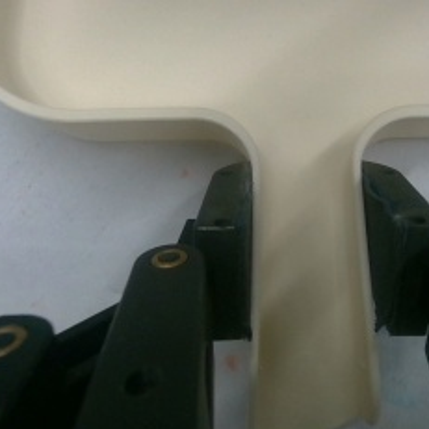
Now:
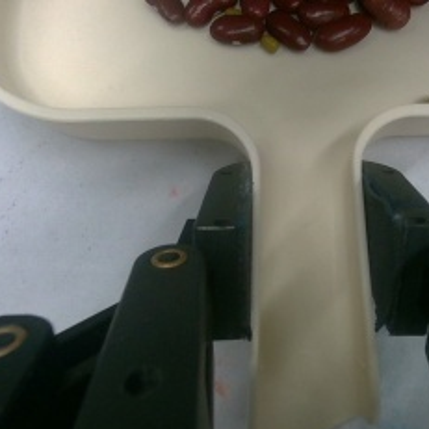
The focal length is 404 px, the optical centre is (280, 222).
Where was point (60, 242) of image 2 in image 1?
[75, 222]
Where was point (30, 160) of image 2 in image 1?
[46, 144]
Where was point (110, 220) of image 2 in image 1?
[124, 200]
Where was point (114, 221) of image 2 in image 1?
[128, 202]
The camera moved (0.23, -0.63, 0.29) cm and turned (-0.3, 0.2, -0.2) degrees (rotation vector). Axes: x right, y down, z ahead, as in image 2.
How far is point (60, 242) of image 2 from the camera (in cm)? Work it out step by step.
In image 1: (75, 222)
Lens distortion: small
Corrected for the turn = (75, 222) rotated by (0.3, -0.2, 0.2) degrees = (73, 219)
Shift in y = 219 - 242 = -23 px
Pixels from centre = 219 - 222 = -3 px
Depth = (focal length * move down - pixels from centre * move ahead) / shift = (404 * (-0.63) - (-3) * 0.29) / (-23) = (-254.52 - (-0.87)) / (-23) = -253.65 / (-23) = 11.0 cm
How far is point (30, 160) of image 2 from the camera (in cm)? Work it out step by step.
In image 1: (46, 144)
Lens distortion: small
Corrected for the turn = (46, 144) rotated by (0.3, -0.2, 0.2) degrees = (44, 141)
Shift in y = 141 - 160 = -19 px
Pixels from centre = 141 - 222 = -81 px
Depth = (focal length * move down - pixels from centre * move ahead) / shift = (404 * (-0.63) - (-81) * 0.29) / (-19) = (-254.52 - (-23.49)) / (-19) = -231.03 / (-19) = 12.2 cm
